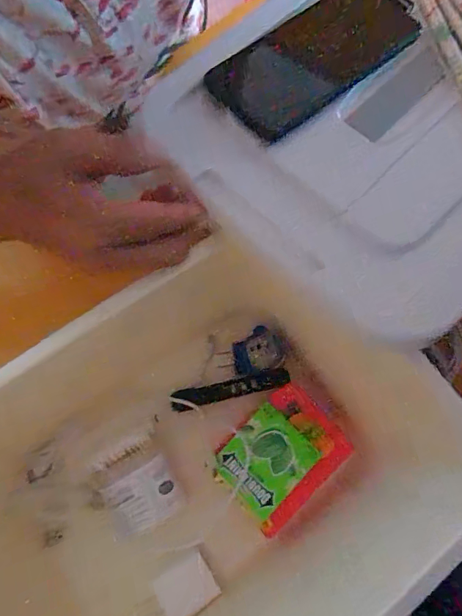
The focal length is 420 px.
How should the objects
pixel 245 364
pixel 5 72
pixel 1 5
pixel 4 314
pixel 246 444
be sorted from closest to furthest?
pixel 1 5 < pixel 5 72 < pixel 246 444 < pixel 245 364 < pixel 4 314

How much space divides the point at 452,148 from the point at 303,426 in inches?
9.18

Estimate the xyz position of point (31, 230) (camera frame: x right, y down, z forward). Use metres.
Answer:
(-0.150, -0.058, 0.315)

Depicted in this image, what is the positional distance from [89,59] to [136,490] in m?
0.325

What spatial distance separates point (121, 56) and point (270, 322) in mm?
243

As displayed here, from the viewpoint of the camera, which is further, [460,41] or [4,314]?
[4,314]

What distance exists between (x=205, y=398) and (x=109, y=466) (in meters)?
0.101

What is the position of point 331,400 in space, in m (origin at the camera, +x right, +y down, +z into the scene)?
(0.082, 0.076, 0.344)

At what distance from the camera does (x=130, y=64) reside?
0.323 meters

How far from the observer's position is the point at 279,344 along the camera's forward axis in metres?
0.379

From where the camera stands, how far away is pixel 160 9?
302 millimetres

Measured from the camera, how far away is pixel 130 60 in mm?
320

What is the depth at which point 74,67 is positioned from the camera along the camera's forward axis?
0.280m

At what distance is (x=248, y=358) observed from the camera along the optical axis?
393 mm

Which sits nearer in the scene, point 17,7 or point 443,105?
point 17,7

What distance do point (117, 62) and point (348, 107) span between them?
171 millimetres

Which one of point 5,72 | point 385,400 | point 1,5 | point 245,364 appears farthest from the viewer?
point 245,364

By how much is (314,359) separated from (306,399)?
3.4 centimetres

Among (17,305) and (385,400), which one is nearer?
(385,400)

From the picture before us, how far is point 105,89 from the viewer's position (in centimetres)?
32.1

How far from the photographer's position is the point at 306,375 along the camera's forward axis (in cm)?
36.0

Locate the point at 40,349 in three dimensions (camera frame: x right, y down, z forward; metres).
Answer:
(-0.117, 0.025, 0.257)

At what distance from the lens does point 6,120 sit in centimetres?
27.4
